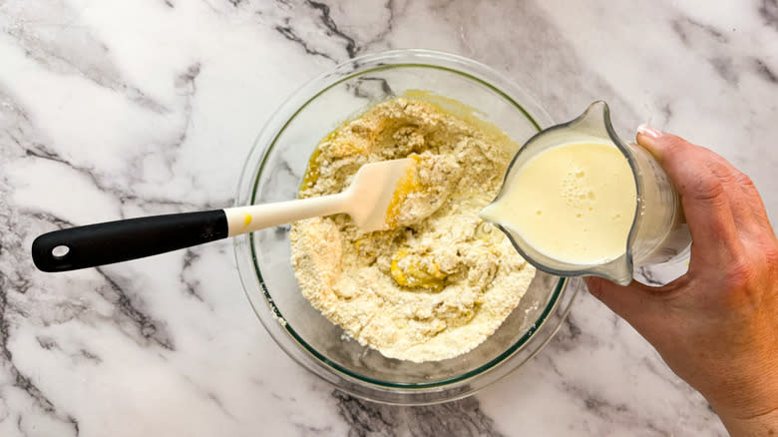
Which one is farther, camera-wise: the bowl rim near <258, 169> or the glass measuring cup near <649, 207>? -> Probably the bowl rim.
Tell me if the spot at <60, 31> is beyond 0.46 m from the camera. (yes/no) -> yes
